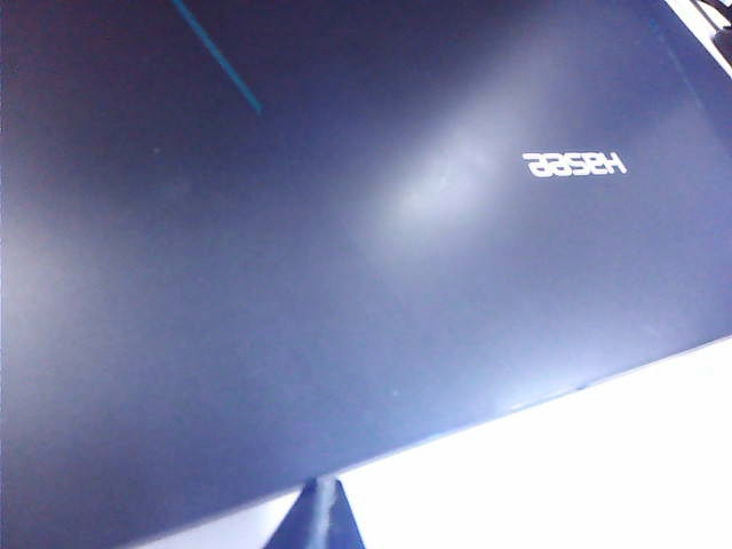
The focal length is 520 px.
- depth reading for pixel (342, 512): 3 inches.
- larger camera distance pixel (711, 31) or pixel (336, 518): Pixel (711, 31).
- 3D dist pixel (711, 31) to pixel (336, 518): 19 inches.
